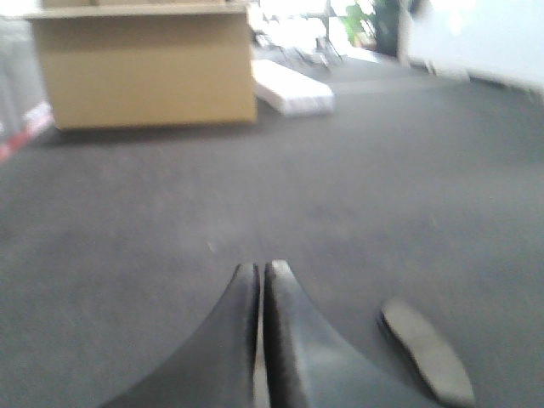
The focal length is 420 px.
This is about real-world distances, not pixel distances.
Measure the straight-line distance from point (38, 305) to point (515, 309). 0.437 m.
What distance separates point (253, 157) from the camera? 0.767 m.
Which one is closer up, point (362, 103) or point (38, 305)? Point (38, 305).
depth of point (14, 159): 0.800 m.
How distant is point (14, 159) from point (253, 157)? 0.450 m.
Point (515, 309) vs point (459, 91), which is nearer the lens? Point (515, 309).
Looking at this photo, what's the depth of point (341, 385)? 0.064 m.
